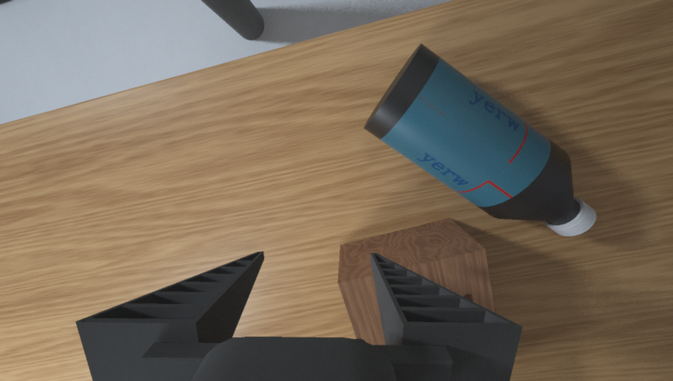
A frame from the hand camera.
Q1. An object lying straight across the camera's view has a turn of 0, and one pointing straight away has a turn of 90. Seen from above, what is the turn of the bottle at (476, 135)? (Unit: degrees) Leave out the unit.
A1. 33

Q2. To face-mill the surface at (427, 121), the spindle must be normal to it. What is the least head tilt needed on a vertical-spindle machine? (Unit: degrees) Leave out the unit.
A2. 17

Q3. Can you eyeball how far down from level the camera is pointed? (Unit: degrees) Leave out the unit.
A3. 76

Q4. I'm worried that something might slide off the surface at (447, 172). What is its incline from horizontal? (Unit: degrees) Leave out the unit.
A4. 54

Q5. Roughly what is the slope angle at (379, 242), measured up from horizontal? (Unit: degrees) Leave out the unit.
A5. 90

